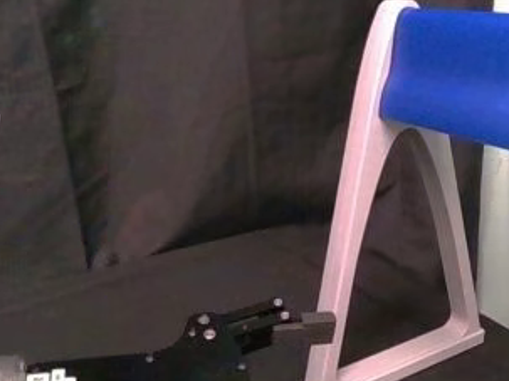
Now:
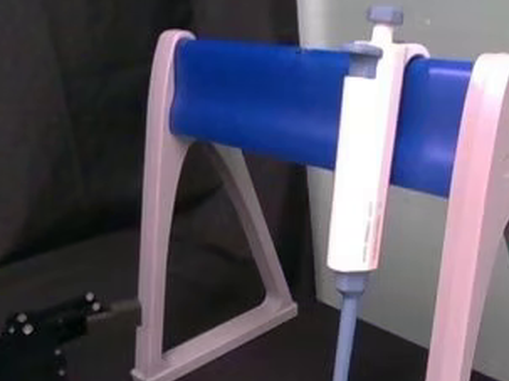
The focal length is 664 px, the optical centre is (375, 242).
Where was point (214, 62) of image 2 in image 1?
[447, 35]
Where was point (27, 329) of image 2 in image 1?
[209, 334]
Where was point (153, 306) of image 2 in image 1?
[335, 317]
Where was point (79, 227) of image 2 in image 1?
[246, 218]
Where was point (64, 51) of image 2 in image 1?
[253, 32]
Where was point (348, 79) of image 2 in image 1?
out of view
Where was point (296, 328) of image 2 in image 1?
[482, 358]
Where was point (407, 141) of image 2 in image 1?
out of view
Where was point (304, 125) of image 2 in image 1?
out of view
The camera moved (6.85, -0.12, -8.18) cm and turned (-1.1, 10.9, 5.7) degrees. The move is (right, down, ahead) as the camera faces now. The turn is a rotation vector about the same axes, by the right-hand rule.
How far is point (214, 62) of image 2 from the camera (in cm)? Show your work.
In image 1: (447, 35)
Lens distortion: small
With the camera's turn undone = (447, 35) rotated by (1.1, -10.9, -5.7) degrees = (299, 21)
Parallax in x = 299 - 214 = 85 px
Pixels from centre = 299 - 375 = -76 px
Depth = (focal length * move right - pixels from centre * move ahead) / parallax = (664 * 6.85 - (-76) * (-8.18)) / 85 = (4548.4 - 621.68) / 85 = 3926.72 / 85 = 46.2 cm
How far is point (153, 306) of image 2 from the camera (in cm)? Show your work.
In image 1: (335, 317)
Lens distortion: small
With the camera's turn undone = (335, 317) rotated by (1.1, -10.9, -5.7) degrees = (213, 316)
Parallax in x = 213 - 153 = 60 px
Pixels from centre = 213 - 375 = -162 px
Depth = (focal length * move right - pixels from centre * move ahead) / parallax = (664 * 6.85 - (-162) * (-8.18)) / 60 = (4548.4 - 1325.16) / 60 = 3223.24 / 60 = 53.7 cm
